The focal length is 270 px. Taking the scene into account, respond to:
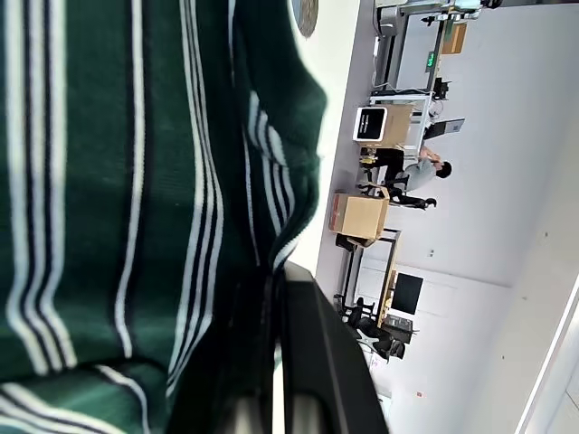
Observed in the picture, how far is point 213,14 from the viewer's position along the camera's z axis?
8.6 cm

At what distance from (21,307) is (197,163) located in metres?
0.06

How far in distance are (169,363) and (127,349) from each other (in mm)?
14

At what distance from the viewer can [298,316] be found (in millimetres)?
64

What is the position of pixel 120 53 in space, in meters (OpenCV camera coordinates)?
(-0.042, -0.048, 0.070)

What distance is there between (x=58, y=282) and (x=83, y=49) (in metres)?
0.06

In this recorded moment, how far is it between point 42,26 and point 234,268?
0.08 meters

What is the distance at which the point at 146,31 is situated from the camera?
7.3 cm

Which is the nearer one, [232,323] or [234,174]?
[232,323]

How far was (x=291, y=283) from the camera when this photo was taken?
0.243 ft

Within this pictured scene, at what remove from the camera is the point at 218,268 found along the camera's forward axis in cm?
9.3

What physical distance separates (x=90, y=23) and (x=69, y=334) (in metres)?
0.08

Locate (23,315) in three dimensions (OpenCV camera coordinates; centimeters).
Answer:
(-6.5, 1.9, 6.7)

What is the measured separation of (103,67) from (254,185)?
0.168ft

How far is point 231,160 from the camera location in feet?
0.31

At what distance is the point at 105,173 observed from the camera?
0.07 metres

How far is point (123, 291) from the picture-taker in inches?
3.12

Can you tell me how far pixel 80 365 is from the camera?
0.07 m

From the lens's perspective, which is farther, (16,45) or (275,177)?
(275,177)

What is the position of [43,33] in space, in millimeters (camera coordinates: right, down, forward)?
(-55, -47, 61)
